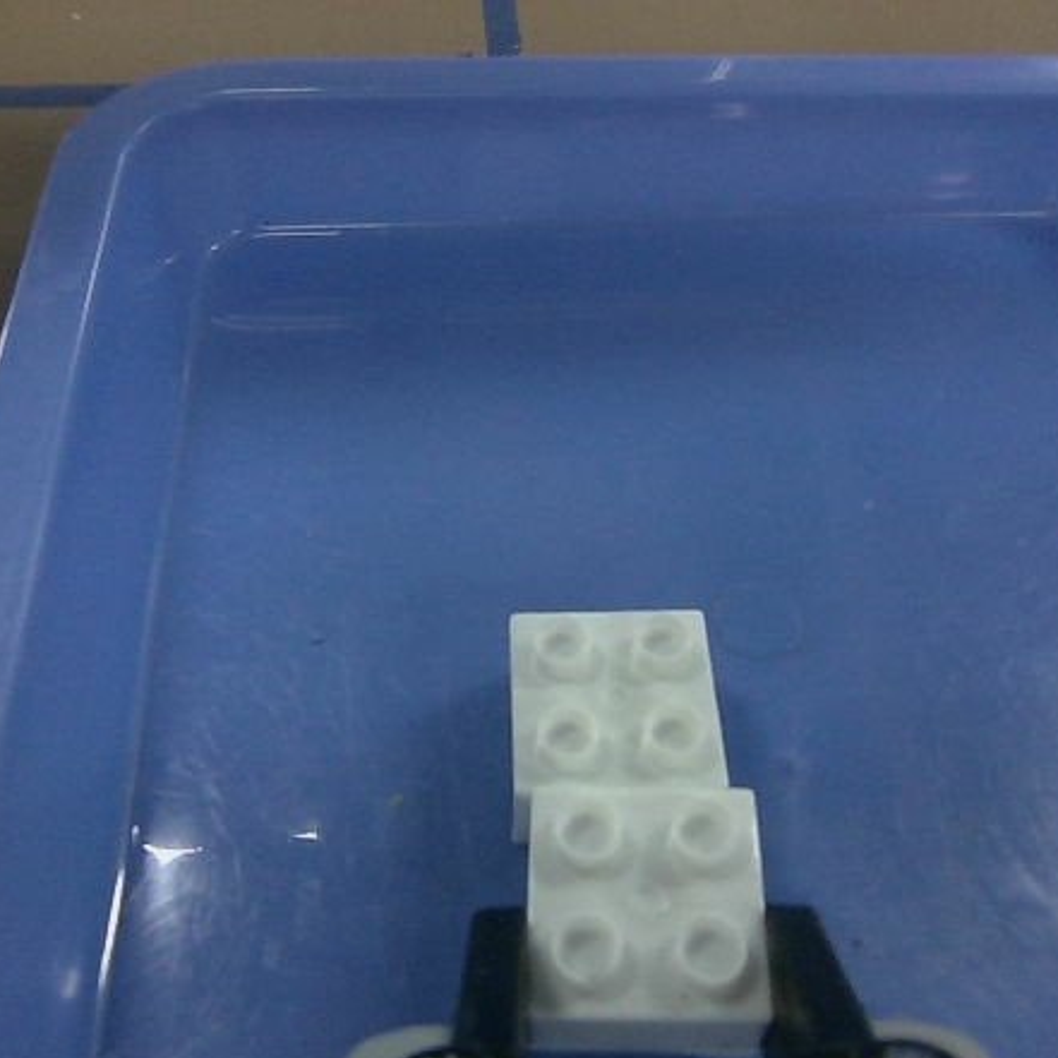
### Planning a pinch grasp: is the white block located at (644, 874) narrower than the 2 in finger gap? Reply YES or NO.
YES.

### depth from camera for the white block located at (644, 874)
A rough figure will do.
15 cm.

